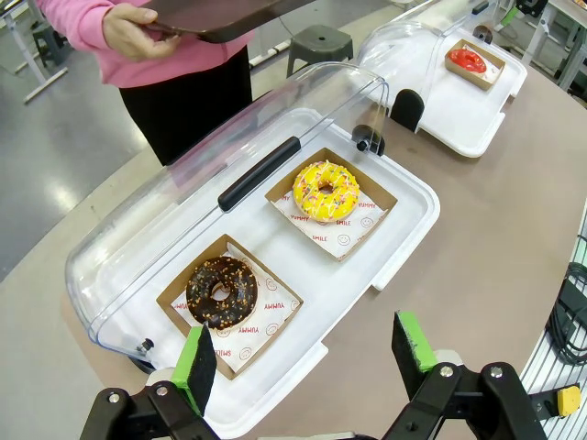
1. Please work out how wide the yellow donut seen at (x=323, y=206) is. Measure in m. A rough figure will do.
0.09
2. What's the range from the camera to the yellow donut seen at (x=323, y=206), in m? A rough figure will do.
0.45
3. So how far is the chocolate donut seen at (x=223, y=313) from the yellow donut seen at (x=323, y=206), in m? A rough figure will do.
0.19
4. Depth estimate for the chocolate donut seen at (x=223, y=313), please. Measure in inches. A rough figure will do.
15
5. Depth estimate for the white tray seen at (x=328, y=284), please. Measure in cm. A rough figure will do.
43
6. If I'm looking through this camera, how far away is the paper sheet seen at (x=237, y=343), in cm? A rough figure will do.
40
